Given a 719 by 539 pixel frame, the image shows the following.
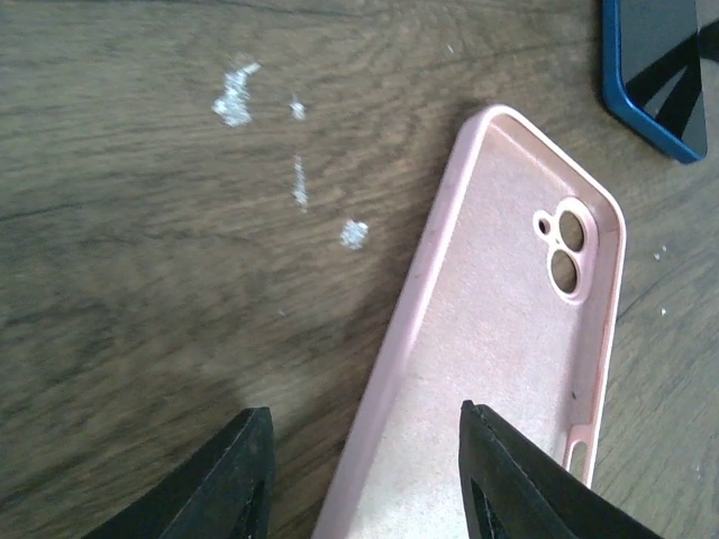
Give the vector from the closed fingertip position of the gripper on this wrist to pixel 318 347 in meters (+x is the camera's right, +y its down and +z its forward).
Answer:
(-0.012, -0.016, 0.014)

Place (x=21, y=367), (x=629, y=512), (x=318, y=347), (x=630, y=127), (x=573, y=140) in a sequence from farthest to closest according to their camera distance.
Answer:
1. (x=630, y=127)
2. (x=573, y=140)
3. (x=629, y=512)
4. (x=318, y=347)
5. (x=21, y=367)

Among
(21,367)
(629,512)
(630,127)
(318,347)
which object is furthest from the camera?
(630,127)

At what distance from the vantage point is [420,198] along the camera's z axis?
0.438ft

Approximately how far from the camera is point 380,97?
0.133 meters

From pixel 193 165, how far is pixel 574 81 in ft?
0.538

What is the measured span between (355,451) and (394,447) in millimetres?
11

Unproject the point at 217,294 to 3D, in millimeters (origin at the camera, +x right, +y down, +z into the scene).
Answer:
(-33, 5, 100)

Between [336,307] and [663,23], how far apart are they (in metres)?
0.231

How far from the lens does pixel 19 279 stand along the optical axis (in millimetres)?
82

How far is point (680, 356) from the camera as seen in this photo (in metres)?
0.189

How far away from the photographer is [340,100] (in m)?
0.125

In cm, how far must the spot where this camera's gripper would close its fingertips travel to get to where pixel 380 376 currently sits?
2.0

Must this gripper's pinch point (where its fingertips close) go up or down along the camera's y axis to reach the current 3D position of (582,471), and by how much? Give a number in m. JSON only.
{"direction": "down", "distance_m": 0.029}

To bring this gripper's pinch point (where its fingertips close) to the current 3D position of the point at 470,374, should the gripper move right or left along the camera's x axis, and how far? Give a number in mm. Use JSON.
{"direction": "right", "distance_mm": 30}

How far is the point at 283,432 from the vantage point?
4.00 inches

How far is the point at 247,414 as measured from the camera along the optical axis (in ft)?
0.282

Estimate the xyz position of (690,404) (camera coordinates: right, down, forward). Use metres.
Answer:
(0.140, 0.056, 0.187)

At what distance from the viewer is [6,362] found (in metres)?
0.079

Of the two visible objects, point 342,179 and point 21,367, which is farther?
point 342,179

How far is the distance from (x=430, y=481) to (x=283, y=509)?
0.040m

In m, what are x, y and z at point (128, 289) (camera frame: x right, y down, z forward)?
(-0.049, 0.003, 0.091)

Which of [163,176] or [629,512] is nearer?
[163,176]

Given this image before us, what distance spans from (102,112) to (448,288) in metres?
0.098

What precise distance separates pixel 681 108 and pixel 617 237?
0.330ft

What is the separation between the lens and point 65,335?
0.084 m

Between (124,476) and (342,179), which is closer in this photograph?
(124,476)
